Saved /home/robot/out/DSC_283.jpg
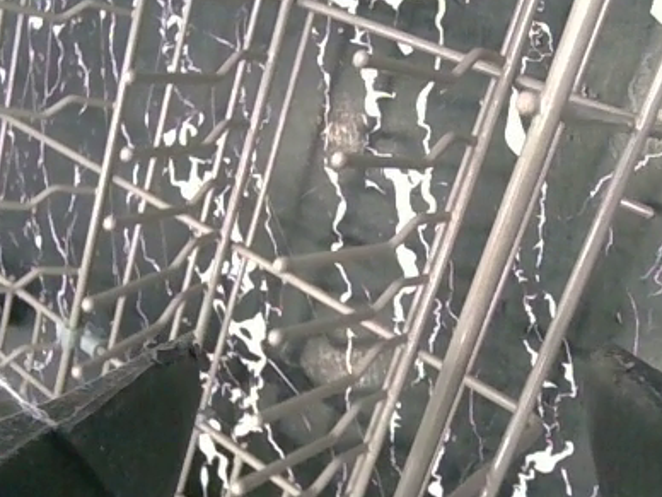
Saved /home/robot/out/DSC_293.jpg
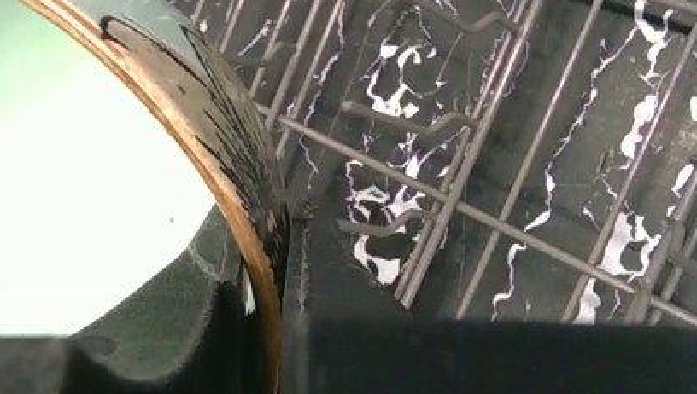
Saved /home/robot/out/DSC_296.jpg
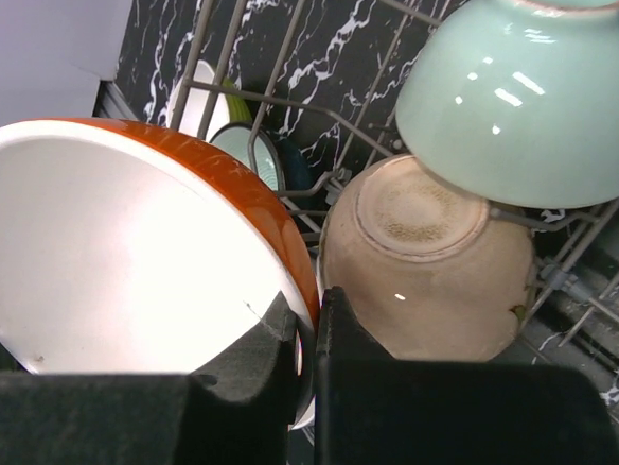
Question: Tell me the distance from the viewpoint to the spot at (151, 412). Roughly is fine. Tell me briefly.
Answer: The camera depth at the spot at (151, 412) is 3 cm.

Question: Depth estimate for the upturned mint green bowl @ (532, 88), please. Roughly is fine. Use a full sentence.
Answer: As far as I can tell, the upturned mint green bowl @ (532, 88) is 17 cm from the camera.

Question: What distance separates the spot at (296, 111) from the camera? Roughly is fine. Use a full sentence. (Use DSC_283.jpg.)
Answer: The distance from the camera to the spot at (296, 111) is 36 cm.

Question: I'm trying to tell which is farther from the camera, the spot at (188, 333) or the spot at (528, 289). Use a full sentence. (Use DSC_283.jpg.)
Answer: For the spot at (188, 333) versus the spot at (528, 289), the deeper object is the spot at (188, 333).

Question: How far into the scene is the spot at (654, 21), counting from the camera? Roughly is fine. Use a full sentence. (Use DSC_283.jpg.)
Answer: From where the picture was taken, the spot at (654, 21) is about 26 cm away.

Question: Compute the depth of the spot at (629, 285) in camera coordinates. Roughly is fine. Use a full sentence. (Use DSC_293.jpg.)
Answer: The distance between the lens and the spot at (629, 285) is 30 cm.

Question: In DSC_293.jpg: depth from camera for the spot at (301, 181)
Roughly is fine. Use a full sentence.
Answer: The picture puts the spot at (301, 181) at a depth of 40 cm.

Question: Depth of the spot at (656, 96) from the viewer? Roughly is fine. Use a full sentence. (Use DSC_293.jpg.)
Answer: The distance from the camera to the spot at (656, 96) is 32 cm.

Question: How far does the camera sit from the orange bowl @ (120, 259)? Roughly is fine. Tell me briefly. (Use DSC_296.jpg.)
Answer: The camera depth at the orange bowl @ (120, 259) is 17 cm.

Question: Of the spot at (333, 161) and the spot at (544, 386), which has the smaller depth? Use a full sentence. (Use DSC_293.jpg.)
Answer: Comparing how far the spot at (333, 161) and the spot at (544, 386) are from the camera, the nearer is the spot at (544, 386).

